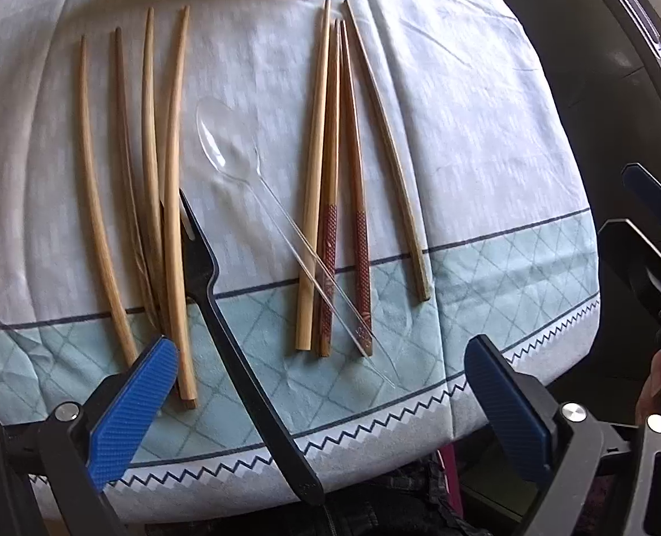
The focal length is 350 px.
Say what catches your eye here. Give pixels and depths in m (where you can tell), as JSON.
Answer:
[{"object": "clear plastic spoon", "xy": [238, 161]}, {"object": "black fork", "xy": [232, 341], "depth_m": 0.152}]

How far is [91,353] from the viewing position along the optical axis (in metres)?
0.144

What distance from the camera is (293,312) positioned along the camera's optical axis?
18.1cm

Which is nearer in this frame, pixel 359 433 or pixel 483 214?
pixel 359 433

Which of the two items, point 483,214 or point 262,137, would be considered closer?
point 262,137

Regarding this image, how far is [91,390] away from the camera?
0.141 meters

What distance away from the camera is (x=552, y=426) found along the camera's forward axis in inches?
2.55

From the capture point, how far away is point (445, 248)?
214 mm

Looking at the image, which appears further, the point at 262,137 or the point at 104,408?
the point at 262,137

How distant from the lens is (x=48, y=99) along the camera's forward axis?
141mm

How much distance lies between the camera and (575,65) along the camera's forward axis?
560 mm

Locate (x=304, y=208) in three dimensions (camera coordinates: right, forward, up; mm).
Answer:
(-14, 185, 32)

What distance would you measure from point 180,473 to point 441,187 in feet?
0.767

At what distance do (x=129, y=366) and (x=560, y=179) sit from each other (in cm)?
36.4

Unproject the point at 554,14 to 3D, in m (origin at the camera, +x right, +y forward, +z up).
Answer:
(0.536, 0.522, 0.577)

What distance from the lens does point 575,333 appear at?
10.15 inches

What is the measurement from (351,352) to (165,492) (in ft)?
0.439

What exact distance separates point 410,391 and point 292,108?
184mm
